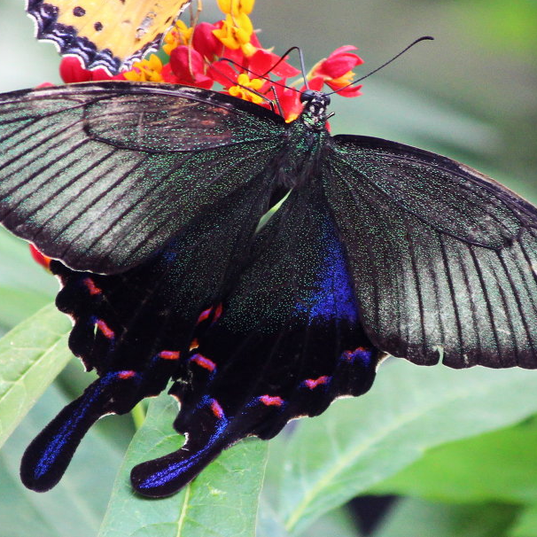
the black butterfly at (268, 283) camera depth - 0.179 meters
